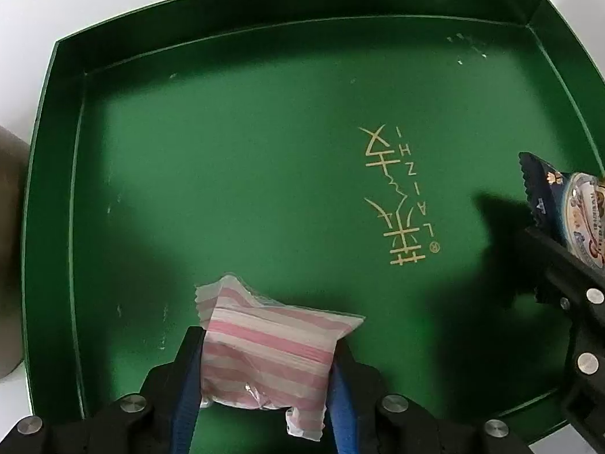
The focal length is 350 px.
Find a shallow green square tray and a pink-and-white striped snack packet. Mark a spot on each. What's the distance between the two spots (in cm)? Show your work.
Shallow green square tray: pixel (206, 131), depth ≈ 15.0 cm
Pink-and-white striped snack packet: pixel (267, 354), depth ≈ 10.3 cm
Gap in the image plane ≈ 8.7 cm
Depth gap = 15.0 − 10.3 = 4.7 cm
Straight-line distance = √(gap in the image plane² + depth gap²) = √(8.7² + 4.7²) = 9.9 cm
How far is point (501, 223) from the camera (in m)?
0.128
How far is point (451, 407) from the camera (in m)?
0.114
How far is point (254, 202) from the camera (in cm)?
14.0
